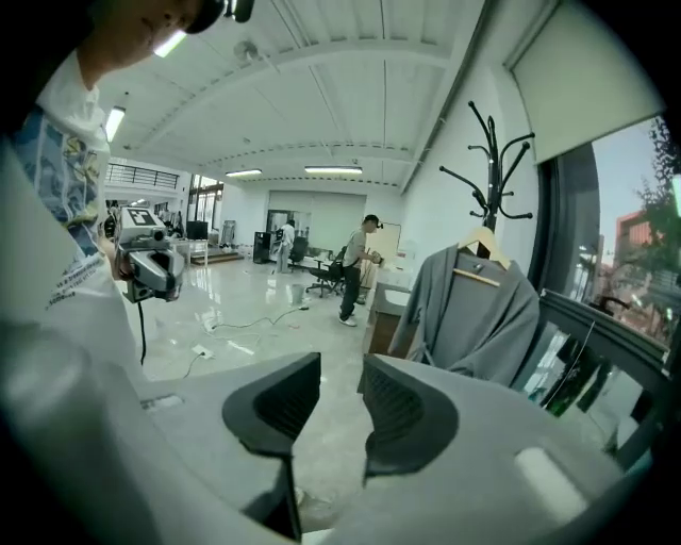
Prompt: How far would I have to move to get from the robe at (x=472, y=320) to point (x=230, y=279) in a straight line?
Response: ~3.94 m.

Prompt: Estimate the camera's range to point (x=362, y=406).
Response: ~1.02 m.

